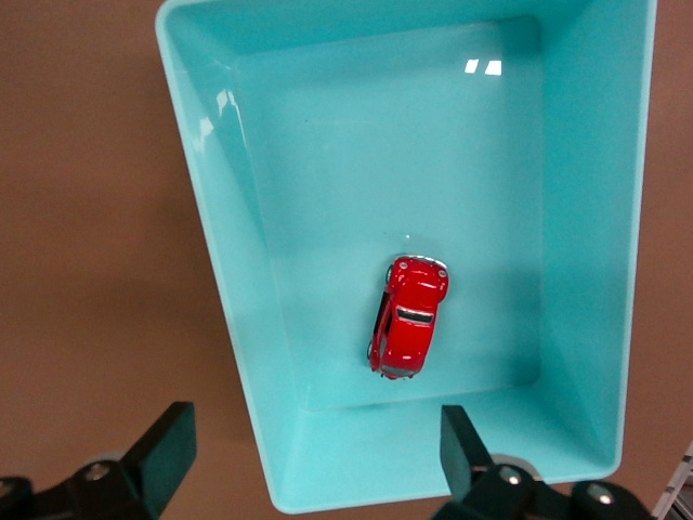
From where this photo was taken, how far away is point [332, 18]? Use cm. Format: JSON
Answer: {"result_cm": 24.9}
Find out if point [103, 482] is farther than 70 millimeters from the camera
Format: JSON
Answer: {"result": true}
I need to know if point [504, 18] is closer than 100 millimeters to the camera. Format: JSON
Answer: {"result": false}
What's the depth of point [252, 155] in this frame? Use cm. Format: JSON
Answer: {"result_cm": 31.3}
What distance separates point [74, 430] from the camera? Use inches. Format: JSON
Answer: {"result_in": 15.3}
